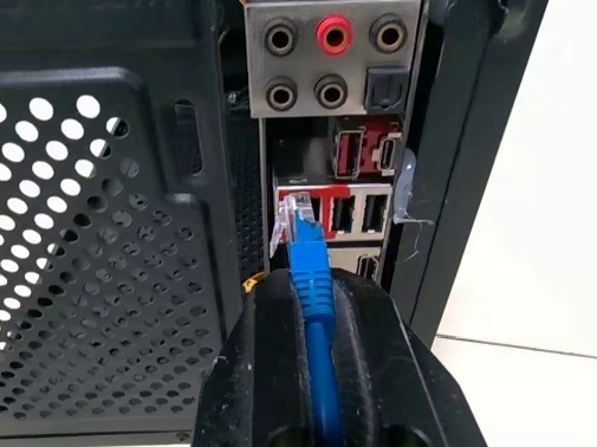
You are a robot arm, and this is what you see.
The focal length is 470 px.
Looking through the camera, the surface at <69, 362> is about 0.141 m away.
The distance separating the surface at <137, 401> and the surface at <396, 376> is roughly 0.124 m.
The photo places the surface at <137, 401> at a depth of 0.157 m.
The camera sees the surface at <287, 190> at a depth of 0.113 m.
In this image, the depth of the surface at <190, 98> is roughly 0.098 m.
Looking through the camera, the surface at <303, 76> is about 0.099 m away.
